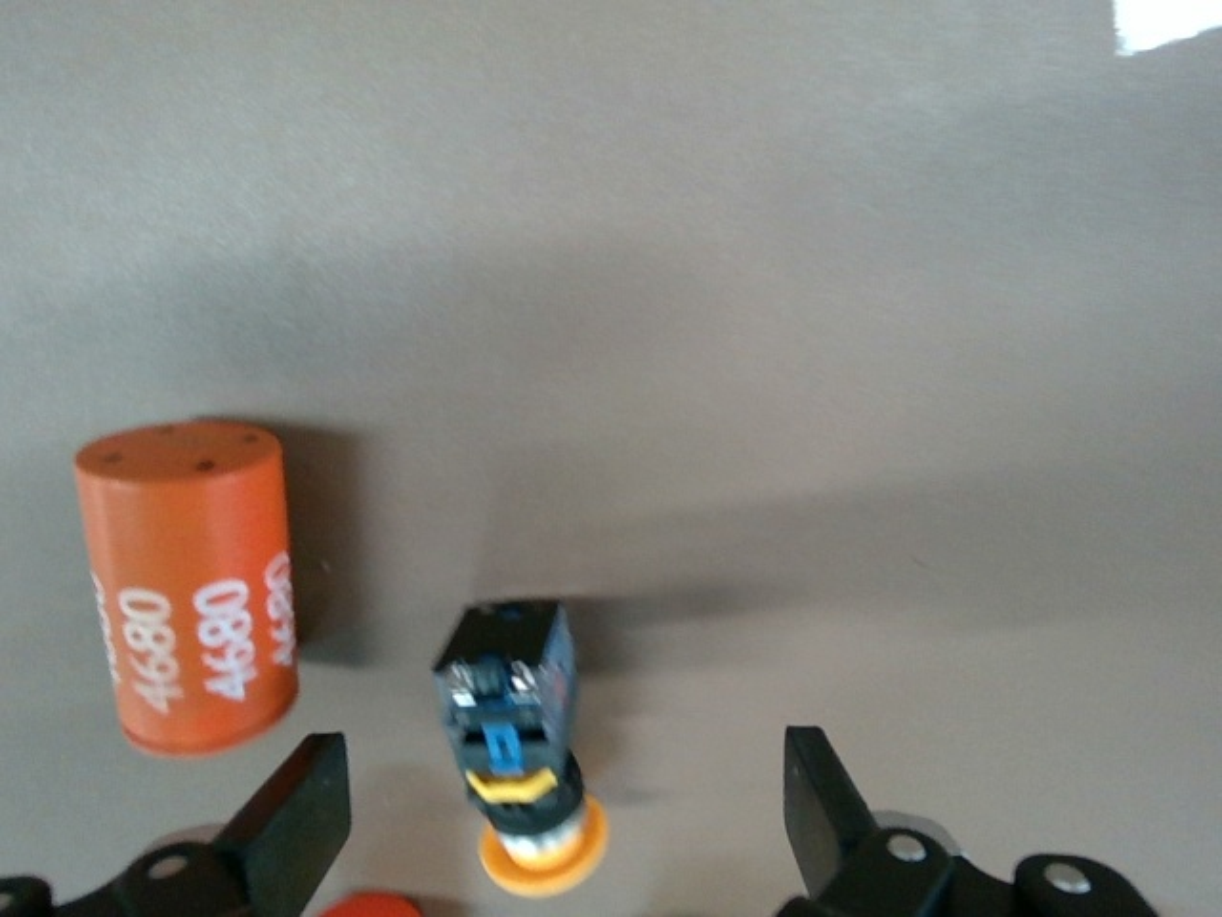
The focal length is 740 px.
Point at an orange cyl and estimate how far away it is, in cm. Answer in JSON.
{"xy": [184, 514], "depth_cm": 17.3}
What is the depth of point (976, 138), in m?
0.163
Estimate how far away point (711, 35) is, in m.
0.160
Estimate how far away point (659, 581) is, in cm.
21.0
